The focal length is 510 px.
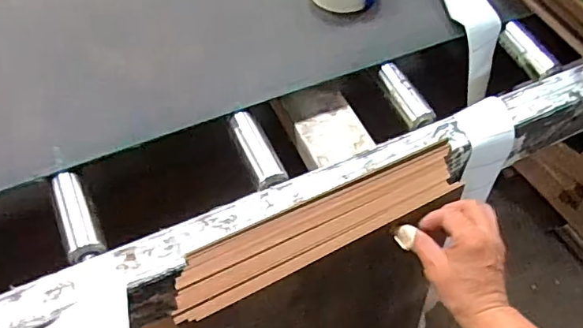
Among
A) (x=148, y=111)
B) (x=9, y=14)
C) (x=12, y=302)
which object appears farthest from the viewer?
(x=9, y=14)

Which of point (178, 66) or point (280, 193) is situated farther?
point (178, 66)

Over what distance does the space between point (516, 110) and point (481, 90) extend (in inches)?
5.68

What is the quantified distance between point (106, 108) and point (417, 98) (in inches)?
14.75

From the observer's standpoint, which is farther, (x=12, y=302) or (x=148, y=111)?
(x=148, y=111)

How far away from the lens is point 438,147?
540mm

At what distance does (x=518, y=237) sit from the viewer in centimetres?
146.6

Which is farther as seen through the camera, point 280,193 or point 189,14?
point 189,14

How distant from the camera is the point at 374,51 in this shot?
657 millimetres

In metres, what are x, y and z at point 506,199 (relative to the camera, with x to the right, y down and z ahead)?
(0.645, 0.108, 1.475)

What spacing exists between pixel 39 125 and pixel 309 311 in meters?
0.850

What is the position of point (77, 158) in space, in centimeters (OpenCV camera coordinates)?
(-23.1, -0.6, 56.3)

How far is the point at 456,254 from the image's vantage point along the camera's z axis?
17.20 inches

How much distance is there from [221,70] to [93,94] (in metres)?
0.164

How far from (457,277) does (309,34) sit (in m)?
0.405

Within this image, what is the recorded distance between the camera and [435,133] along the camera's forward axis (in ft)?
1.917

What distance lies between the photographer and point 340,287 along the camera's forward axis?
4.175 ft

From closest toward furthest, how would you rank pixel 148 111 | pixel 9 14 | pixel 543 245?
1. pixel 148 111
2. pixel 9 14
3. pixel 543 245

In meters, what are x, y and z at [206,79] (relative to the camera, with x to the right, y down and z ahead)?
(-0.112, -0.112, 0.687)

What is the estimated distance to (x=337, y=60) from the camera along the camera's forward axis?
2.179 ft

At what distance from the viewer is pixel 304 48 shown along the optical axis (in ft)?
2.266

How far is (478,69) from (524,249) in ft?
3.056

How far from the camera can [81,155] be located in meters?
0.565
